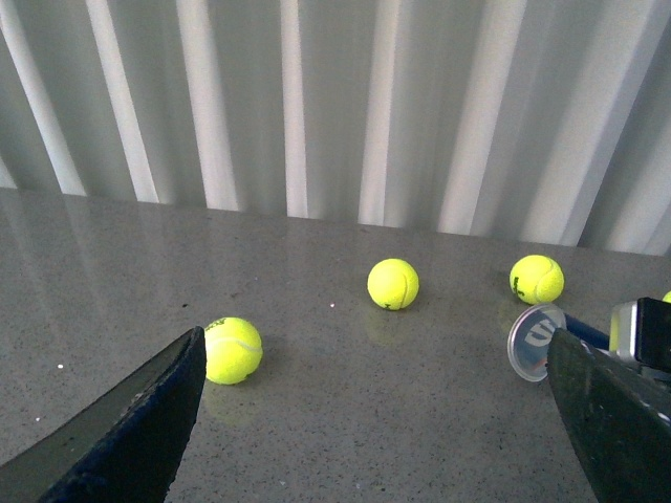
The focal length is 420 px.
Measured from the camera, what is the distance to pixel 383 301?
54.0cm

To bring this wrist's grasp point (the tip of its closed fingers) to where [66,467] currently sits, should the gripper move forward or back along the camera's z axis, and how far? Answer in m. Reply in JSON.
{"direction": "back", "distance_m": 0.042}

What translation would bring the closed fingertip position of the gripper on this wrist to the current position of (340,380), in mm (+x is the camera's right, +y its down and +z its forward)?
(-3, 111, 346)

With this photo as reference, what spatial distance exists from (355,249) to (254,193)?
239 millimetres

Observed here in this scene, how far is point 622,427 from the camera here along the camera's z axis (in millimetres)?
77

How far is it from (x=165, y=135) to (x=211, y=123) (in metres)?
0.118

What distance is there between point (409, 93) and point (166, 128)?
436mm

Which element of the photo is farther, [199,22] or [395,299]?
[199,22]

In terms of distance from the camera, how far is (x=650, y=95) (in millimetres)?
611

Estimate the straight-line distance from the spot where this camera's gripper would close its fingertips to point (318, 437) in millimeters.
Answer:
321

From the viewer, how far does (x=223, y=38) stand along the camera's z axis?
635 millimetres

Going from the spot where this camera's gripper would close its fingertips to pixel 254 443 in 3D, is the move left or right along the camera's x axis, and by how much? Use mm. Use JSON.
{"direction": "left", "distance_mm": 82}

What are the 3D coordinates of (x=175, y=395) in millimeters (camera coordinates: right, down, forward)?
(-32, 28, 83)

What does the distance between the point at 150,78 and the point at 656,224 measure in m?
0.875

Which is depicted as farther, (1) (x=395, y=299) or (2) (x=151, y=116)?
(2) (x=151, y=116)

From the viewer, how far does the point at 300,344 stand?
492 millimetres

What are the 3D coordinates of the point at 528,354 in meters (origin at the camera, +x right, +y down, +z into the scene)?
(0.194, 0.097, 0.416)

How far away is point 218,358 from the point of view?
0.405m

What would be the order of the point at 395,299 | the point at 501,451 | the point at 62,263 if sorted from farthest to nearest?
the point at 62,263 → the point at 395,299 → the point at 501,451

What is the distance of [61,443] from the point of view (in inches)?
2.52

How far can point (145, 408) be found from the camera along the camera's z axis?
0.239ft

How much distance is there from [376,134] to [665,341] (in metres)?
0.504

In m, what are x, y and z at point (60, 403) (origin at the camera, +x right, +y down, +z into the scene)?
(-0.266, 0.142, 0.401)

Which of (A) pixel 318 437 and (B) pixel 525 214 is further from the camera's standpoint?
(B) pixel 525 214

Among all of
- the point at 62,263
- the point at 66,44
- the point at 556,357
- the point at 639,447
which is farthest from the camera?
the point at 66,44

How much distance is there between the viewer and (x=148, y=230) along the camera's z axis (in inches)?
27.84

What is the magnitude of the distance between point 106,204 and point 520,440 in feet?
2.521
